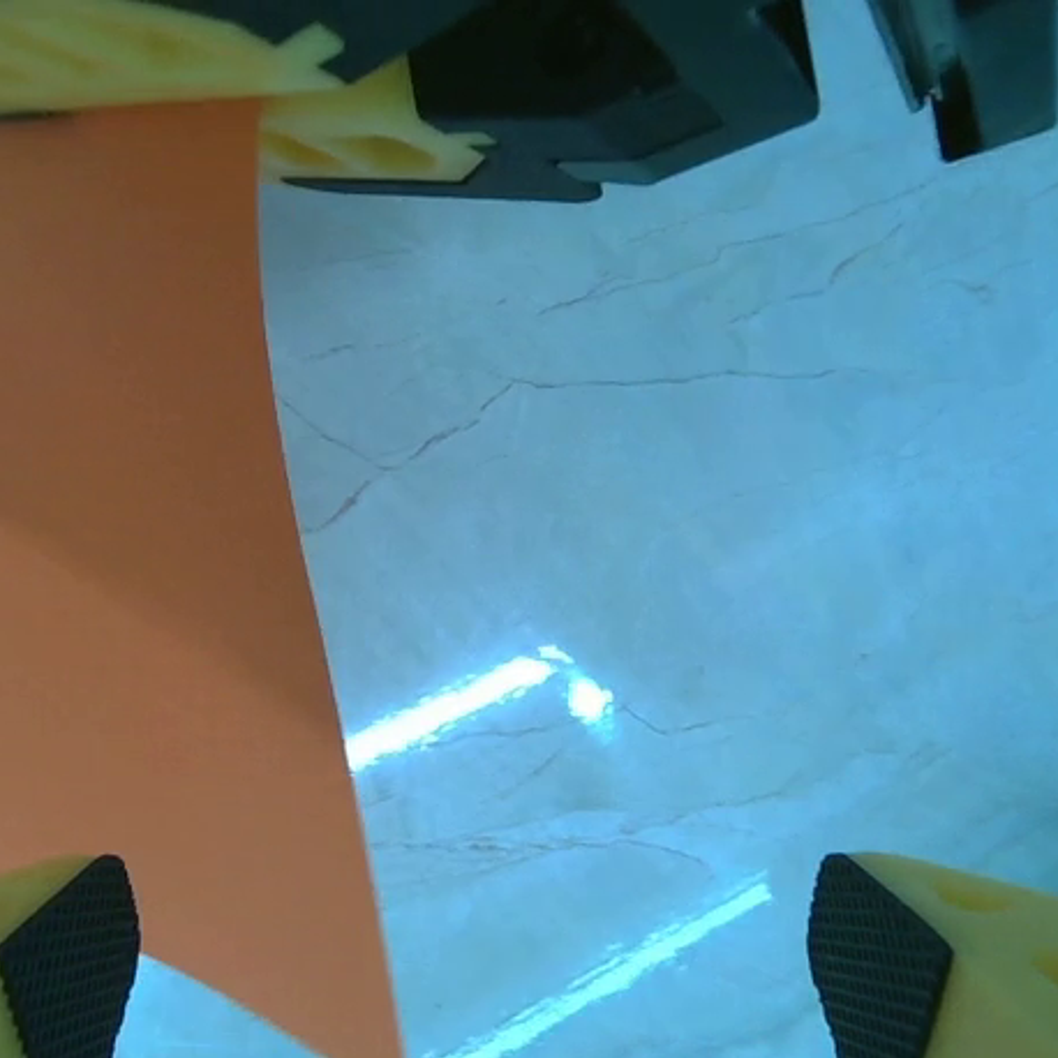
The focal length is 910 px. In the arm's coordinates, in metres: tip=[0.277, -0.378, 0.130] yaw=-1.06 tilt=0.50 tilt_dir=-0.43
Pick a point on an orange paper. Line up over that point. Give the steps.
Orange paper: pixel (26, 622)
Going straight down, the gripper lands at: (257, 649)
Gap right in the picture ≈ -0.043 m
Gap up in the picture ≈ 0.009 m
Picture right, in the arm's axes = (cos(yaw), sin(yaw)) = (cos(-1.06), sin(-1.06)) = (0.489, -0.872)
Picture up, in the arm's axes = (-sin(yaw), cos(yaw)) = (0.872, 0.489)
Move = gap right × picture right + gap up × picture up = -0.043 × (0.489, -0.872) + 0.009 × (0.872, 0.489) = (-0.013, 0.042) m
New position = tip + move = (0.277, -0.378) + (-0.013, 0.042) = (0.264, -0.336) m
Distance to move = √((-0.013)² + 0.042²) = 0.044 m
Lined up before moving (within 0.02 m)? 0.044 ≥ 0.02, so no
